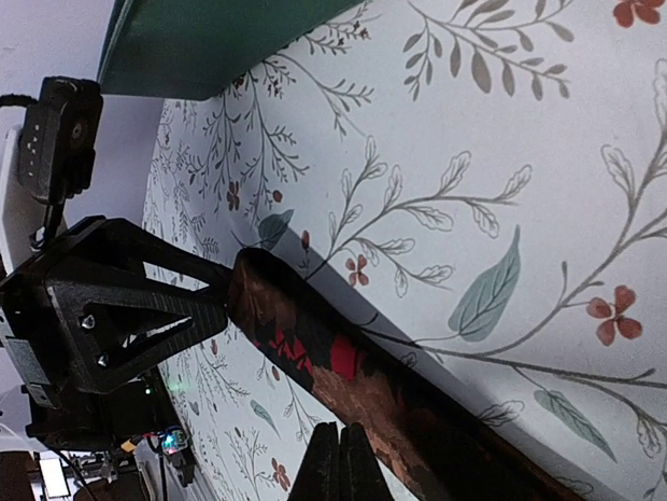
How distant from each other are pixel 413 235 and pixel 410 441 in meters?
0.063

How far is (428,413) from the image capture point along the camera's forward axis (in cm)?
9.6

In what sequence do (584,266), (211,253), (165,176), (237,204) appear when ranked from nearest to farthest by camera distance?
(584,266) < (237,204) < (211,253) < (165,176)

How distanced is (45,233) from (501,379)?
0.216 m

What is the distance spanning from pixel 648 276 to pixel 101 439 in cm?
42.2

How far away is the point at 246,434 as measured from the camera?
207 mm

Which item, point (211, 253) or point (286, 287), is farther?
point (211, 253)

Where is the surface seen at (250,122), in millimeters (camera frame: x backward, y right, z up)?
(-194, -47, 72)

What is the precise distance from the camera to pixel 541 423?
8.0cm

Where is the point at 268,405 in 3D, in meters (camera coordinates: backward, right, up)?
(-0.185, -0.035, -0.084)

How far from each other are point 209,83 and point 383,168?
0.145m

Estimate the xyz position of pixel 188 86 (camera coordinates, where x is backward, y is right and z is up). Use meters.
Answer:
(-0.202, -0.091, 0.102)

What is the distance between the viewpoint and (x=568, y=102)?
0.243 ft

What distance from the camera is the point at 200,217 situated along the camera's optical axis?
0.251 metres

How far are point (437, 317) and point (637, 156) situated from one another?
0.072 m

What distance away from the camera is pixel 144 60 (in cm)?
15.4

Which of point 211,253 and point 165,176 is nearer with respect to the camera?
point 211,253

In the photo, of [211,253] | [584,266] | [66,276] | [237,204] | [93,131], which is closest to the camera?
[584,266]

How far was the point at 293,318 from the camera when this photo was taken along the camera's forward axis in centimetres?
13.1

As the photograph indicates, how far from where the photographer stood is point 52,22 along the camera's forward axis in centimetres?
26.7

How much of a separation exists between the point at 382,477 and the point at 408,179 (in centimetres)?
8.6

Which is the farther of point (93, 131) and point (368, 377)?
point (93, 131)

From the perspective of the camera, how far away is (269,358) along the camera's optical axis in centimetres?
14.3
